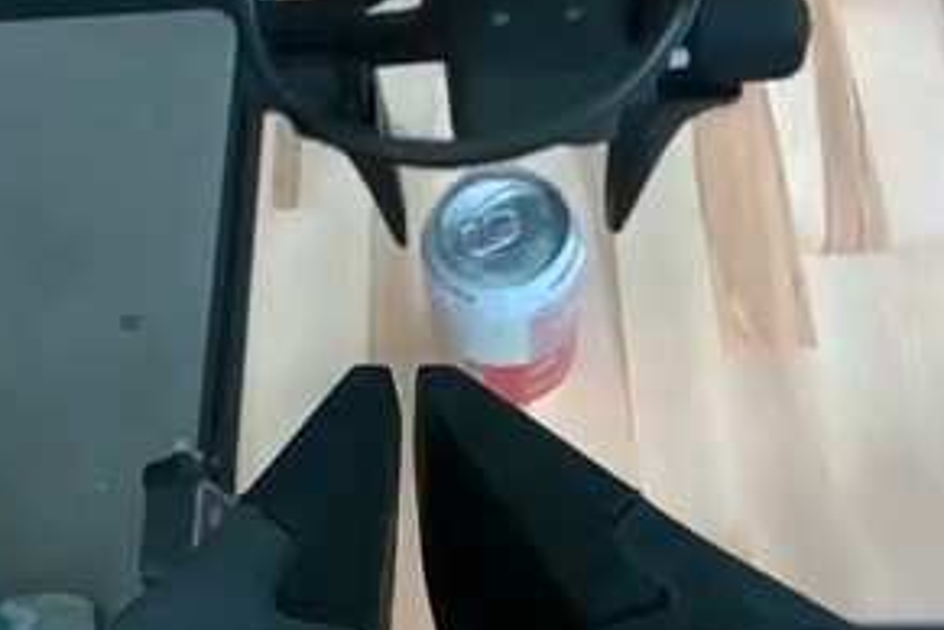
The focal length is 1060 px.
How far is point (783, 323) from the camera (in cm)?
49.8
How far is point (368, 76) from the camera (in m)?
0.37
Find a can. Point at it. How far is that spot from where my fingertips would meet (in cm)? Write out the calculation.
Where the fingertips would meet: pixel (424, 419), depth ≈ 10.9 cm
Can: pixel (504, 251), depth ≈ 40.9 cm
Ahead = object depth − fingertip depth = 40.9 − 10.9 = 30.0 cm
Right of the fingertips ≈ 6.0 cm
Down from the fingertips ≈ -1.3 cm
Straight-line distance = √(ahead² + right² + down²) = √(30.0² + 6.0² + (-1.3)²) = 30.6 cm
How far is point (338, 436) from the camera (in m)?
0.09
